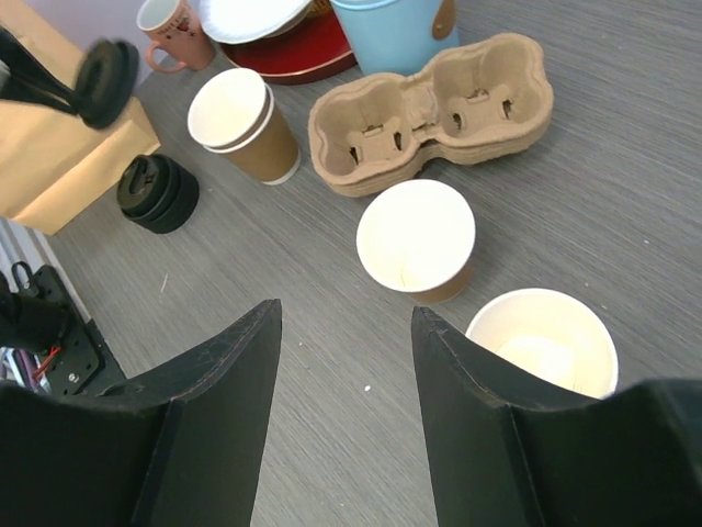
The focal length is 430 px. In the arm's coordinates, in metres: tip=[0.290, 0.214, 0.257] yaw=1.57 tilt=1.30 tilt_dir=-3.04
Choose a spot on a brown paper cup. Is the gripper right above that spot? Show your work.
Brown paper cup: at (415, 235)
Where the gripper would land: (445, 392)
Offset right in the image: about -0.001 m
Offset up in the image: about 0.102 m
Image right, in the arm's axes = (cos(yaw), sin(yaw)) = (cos(1.57), sin(1.57)) = (0.001, 1.000)
Image up, in the arm's axes = (-sin(yaw), cos(yaw)) = (-1.000, 0.001)
Move = offset right * image right + offset up * image up = -0.001 * (0.001, 1.000) + 0.102 * (-1.000, 0.001) = (-0.102, -0.001) m
Target = tip + move = (0.290, 0.214) + (-0.102, -0.001) = (0.188, 0.213) m
Length of the move = sqrt((-0.102)^2 + (-0.001)^2) = 0.102 m
Lined up (within 0.02 m)? 0.102 >= 0.02, so no
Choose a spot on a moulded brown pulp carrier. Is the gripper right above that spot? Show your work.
Moulded brown pulp carrier: at (478, 103)
Where the gripper would land: (445, 392)
Offset right in the image: about 0.058 m
Offset up in the image: about 0.255 m
Image right, in the arm's axes = (cos(yaw), sin(yaw)) = (cos(1.57), sin(1.57)) = (0.001, 1.000)
Image up, in the arm's axes = (-sin(yaw), cos(yaw)) = (-1.000, 0.001)
Move = offset right * image right + offset up * image up = 0.058 * (0.001, 1.000) + 0.255 * (-1.000, 0.001) = (-0.255, 0.058) m
Target = tip + move = (0.290, 0.214) + (-0.255, 0.058) = (0.035, 0.272) m
Length of the move = sqrt((-0.255)^2 + 0.058^2) = 0.262 m
Lined up (within 0.02 m)? 0.262 >= 0.02, so no
